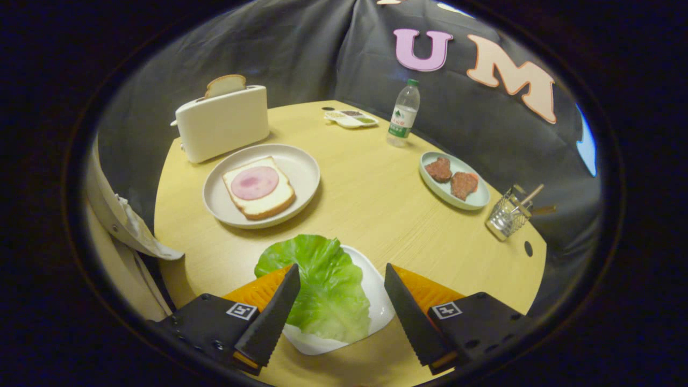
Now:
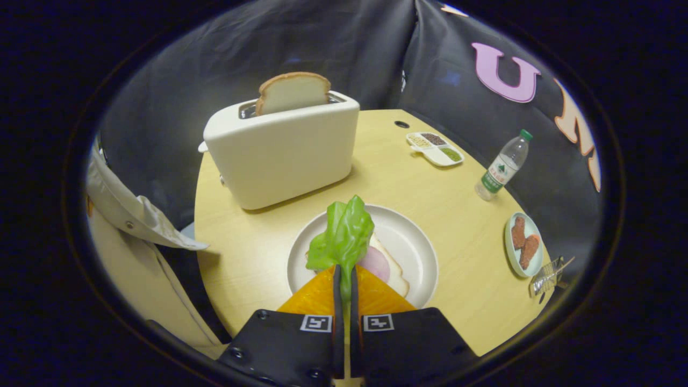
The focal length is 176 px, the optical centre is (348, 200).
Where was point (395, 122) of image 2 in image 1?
[323, 108]
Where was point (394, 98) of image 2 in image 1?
[330, 93]
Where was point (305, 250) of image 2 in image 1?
[225, 175]
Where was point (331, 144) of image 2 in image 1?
[248, 112]
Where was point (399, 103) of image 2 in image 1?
[334, 96]
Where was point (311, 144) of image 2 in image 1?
[234, 113]
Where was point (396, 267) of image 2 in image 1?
[285, 178]
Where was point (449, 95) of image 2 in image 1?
[372, 81]
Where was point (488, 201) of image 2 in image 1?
[401, 147]
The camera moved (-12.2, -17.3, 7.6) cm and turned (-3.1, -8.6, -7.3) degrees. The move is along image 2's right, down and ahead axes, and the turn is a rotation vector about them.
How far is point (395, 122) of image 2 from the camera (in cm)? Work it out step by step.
Match in image 1: (323, 108)
Lens distortion: too large to triangulate
Estimated depth ~ 56.0 cm
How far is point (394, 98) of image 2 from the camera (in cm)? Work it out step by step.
Match in image 1: (330, 93)
Lens distortion: too large to triangulate
Estimated depth ~ 74.6 cm
